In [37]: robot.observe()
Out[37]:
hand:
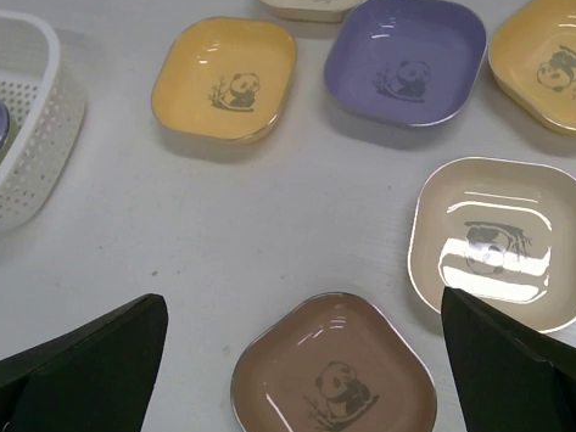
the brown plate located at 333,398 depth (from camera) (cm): 39.0
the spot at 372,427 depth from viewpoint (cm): 37.3
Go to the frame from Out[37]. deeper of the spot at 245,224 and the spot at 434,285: spot at 245,224
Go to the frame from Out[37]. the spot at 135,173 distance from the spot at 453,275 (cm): 33.9
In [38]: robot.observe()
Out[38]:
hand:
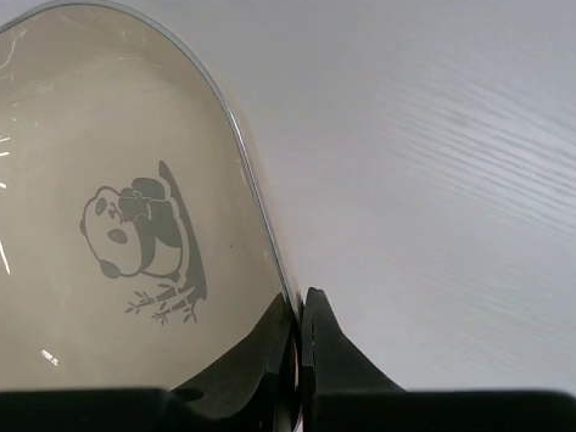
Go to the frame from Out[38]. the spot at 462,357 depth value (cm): 25.4
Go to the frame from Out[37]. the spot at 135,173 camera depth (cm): 52.2
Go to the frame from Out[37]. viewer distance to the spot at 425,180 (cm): 44.4
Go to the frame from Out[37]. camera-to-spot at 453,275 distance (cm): 40.5
